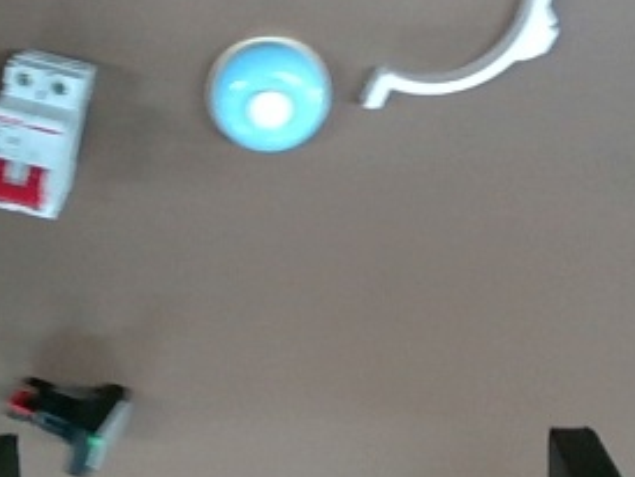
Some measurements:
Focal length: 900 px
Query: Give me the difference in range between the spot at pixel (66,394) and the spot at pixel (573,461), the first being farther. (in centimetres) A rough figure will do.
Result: 42 centimetres
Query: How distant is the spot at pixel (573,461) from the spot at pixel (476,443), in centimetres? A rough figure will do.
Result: 47 centimetres
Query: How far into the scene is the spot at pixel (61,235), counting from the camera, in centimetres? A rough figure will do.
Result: 52 centimetres
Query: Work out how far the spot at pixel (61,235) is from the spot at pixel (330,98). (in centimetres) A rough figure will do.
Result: 17 centimetres
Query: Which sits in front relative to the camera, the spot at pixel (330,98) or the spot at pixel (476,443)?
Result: The spot at pixel (330,98)
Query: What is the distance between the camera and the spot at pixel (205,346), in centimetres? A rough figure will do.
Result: 55 centimetres
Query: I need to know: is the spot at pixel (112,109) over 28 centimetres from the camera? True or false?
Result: True
